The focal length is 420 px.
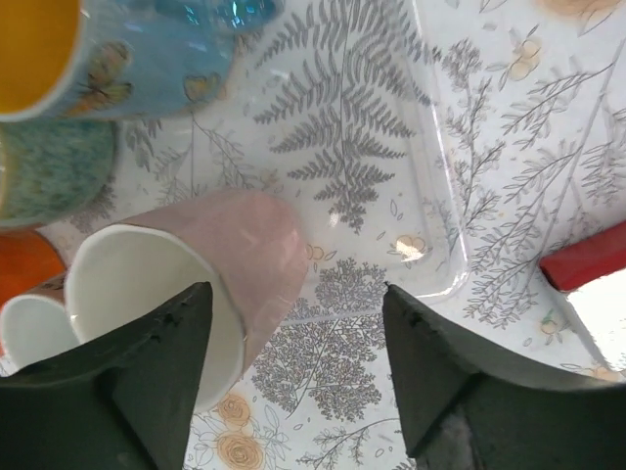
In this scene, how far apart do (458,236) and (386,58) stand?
104 millimetres

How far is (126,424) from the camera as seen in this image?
0.252 feet

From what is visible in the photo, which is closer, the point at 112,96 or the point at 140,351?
the point at 140,351

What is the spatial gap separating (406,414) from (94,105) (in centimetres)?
15.5

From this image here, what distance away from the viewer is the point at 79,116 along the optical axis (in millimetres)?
164

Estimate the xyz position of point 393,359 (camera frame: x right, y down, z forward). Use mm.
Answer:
(25, 39, 132)

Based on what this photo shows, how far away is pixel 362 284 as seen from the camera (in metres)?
0.26

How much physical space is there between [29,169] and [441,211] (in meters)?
0.22

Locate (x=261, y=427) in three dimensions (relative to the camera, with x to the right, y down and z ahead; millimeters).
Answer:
(-39, 145, 313)

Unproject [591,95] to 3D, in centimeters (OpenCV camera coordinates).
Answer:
(13.4, -6.7, 20.5)

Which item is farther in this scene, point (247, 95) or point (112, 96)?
point (247, 95)

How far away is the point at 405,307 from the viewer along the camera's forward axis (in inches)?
4.64

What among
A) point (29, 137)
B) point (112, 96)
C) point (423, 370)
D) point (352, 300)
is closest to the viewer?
point (423, 370)

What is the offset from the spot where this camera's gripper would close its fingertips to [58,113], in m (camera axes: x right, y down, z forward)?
(-0.087, -0.065, 0.002)

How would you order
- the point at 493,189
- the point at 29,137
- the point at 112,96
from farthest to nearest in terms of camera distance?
the point at 493,189
the point at 29,137
the point at 112,96

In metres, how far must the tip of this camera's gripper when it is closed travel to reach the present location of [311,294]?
0.12

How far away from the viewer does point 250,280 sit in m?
0.16

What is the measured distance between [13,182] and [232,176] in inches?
4.50

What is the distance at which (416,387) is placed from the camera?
0.348 ft

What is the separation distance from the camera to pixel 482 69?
212mm

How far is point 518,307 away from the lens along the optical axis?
9.53 inches

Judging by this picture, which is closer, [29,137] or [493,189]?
[29,137]

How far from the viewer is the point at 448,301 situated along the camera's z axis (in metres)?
0.25

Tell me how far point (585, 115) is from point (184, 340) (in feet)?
0.69

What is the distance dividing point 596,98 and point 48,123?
27.0 centimetres

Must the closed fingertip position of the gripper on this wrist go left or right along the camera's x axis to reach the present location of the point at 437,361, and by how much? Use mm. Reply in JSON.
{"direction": "right", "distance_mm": 33}

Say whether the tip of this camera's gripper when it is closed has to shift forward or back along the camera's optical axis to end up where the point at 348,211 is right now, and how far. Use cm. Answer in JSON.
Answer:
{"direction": "forward", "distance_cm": 10.0}
